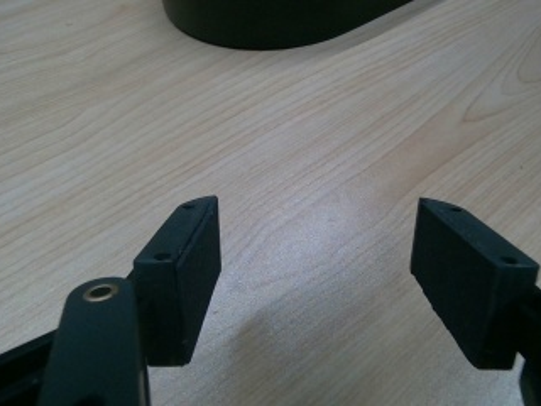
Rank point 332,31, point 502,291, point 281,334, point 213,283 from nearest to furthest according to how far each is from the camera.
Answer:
point 502,291 < point 213,283 < point 281,334 < point 332,31

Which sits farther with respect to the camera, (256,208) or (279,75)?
(279,75)

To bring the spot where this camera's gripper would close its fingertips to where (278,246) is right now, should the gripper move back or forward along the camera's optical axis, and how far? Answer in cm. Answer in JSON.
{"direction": "forward", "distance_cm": 2.4}

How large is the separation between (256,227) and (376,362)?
0.06 meters

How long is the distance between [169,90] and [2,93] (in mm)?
95

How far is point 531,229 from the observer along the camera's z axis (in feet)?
0.44

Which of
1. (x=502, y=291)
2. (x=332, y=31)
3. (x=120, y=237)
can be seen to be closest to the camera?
(x=502, y=291)

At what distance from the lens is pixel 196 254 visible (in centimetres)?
8.1

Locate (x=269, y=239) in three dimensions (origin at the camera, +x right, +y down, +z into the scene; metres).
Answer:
(0.000, 0.014, 0.140)

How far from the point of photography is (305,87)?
19.1 cm

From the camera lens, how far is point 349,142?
165 millimetres

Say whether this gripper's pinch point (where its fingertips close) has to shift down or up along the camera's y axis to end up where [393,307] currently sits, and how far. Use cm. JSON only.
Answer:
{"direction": "down", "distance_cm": 2.7}

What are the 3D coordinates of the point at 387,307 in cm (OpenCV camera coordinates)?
(3.9, 3.5, 12.1)

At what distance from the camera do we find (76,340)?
56mm

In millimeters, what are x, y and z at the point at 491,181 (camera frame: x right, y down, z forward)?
(90, -9, 147)

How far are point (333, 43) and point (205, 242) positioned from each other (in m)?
0.17

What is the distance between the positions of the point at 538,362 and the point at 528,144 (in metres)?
0.13

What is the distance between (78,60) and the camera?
221mm

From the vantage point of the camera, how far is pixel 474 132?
163mm

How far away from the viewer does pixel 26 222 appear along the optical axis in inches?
6.03

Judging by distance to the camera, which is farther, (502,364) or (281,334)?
(281,334)

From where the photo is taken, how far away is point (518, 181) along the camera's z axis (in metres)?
0.15

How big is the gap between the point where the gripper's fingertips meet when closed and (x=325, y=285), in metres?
0.03

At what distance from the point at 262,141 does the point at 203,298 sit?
9.9 cm

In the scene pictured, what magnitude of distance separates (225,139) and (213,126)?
12 millimetres

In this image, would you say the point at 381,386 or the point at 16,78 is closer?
the point at 381,386

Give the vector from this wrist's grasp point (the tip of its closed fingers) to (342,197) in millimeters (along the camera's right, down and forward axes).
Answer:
(16, -10, 35)
